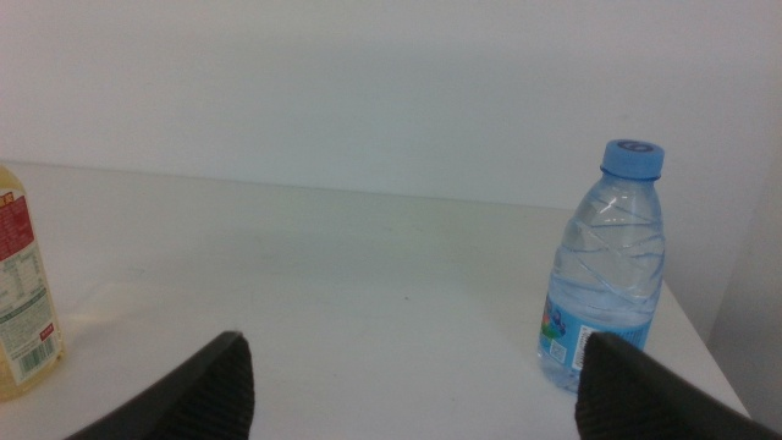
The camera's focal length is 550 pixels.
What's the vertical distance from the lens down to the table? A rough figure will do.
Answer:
25 cm.
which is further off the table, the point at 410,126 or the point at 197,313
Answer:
The point at 410,126.
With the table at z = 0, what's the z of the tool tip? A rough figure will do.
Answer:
17 cm.
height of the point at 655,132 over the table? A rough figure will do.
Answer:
9 cm.
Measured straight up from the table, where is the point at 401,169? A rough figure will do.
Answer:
3 cm.
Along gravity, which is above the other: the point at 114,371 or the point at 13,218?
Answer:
The point at 13,218.
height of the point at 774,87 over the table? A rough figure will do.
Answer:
15 cm.
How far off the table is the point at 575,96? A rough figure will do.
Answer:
13 cm.
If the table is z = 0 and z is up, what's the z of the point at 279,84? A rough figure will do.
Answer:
12 cm.
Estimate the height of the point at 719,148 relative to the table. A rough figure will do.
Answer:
8 cm.
